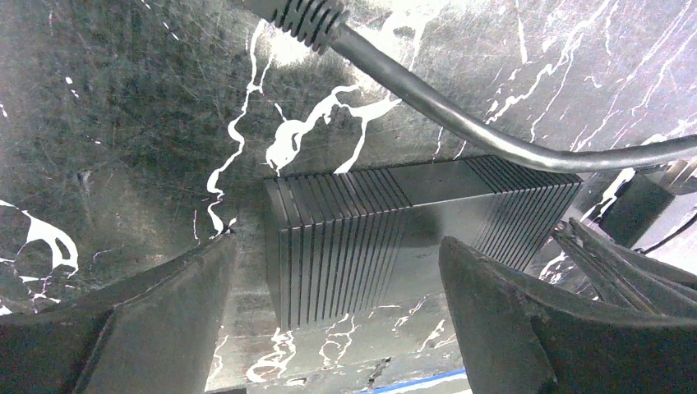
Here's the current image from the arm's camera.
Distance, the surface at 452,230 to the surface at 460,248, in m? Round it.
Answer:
0.03 m
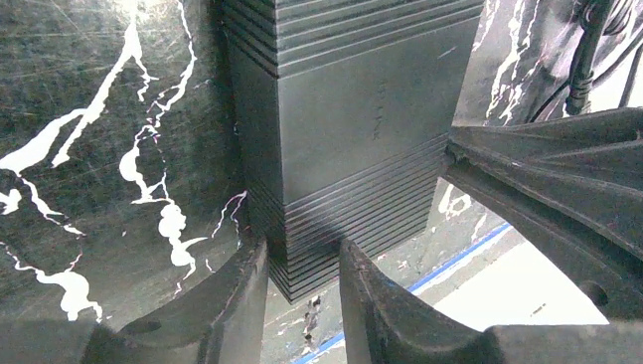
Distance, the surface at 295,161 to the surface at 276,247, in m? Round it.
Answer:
0.04 m
